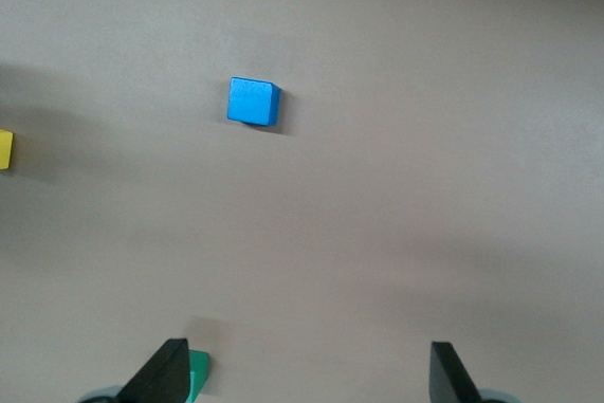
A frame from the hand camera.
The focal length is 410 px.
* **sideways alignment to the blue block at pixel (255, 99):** 8.6 centimetres left
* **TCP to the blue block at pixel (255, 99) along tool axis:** 33.1 centimetres
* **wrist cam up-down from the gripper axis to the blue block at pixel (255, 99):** 14.2 centimetres up
